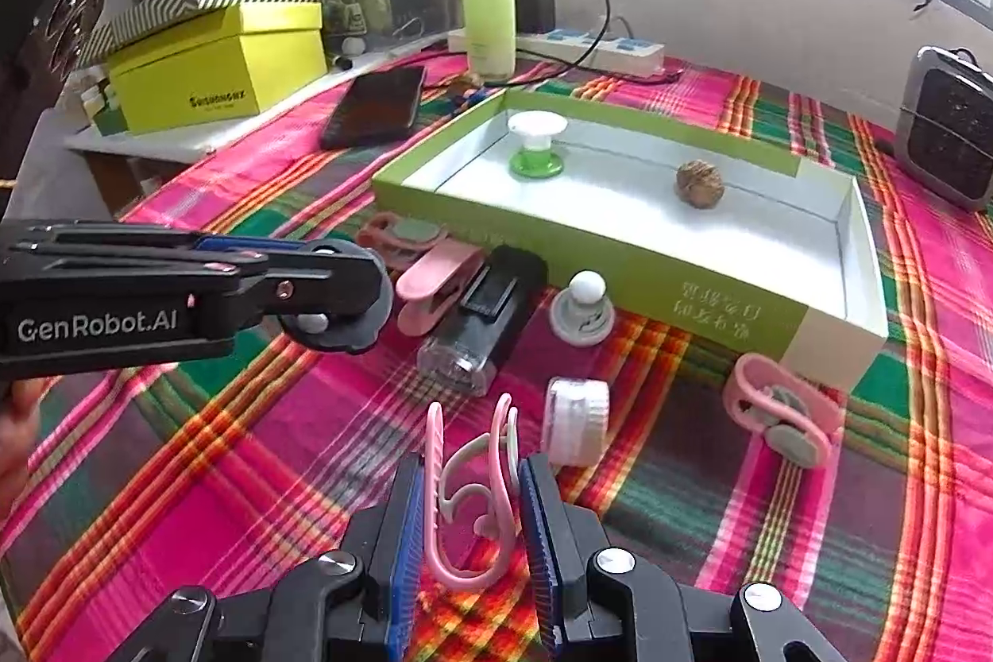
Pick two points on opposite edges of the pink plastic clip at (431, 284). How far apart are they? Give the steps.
Physical size ≈ 4.5 cm
Opposite edges: (397, 325), (466, 244)
Apparent size = √((466 − 397)² + (325 − 244)²) = 106 px
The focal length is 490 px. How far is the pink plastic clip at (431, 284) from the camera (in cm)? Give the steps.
Depth = focal length × physical size ÷ apparent size = 490 × 4.5 ÷ 106 = 20.8 cm
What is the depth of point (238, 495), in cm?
15.9
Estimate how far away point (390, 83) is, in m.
0.409
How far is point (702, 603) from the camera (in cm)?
6.8
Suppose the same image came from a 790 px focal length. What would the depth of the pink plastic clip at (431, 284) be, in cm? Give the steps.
Depth = focal length × physical size ÷ apparent size = 790 × 4.5 ÷ 106 = 33.5 cm
